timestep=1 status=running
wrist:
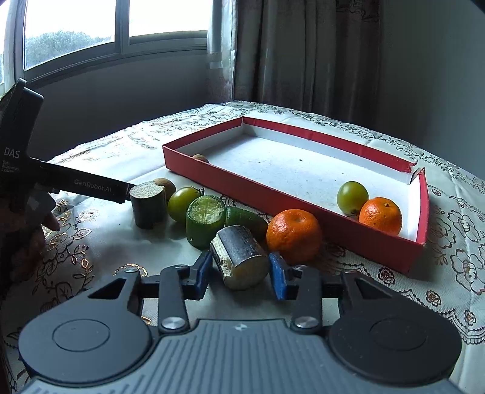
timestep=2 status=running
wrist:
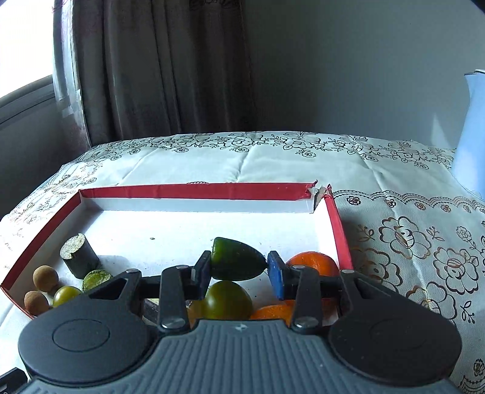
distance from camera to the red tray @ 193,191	0.25 m
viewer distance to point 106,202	0.27 m
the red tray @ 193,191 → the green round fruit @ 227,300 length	0.14 m
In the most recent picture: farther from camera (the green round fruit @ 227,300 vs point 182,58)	Point 182,58
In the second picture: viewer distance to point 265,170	0.33 m
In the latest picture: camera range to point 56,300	0.12 m
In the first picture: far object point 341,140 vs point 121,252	Point 341,140
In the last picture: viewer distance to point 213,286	0.14 m
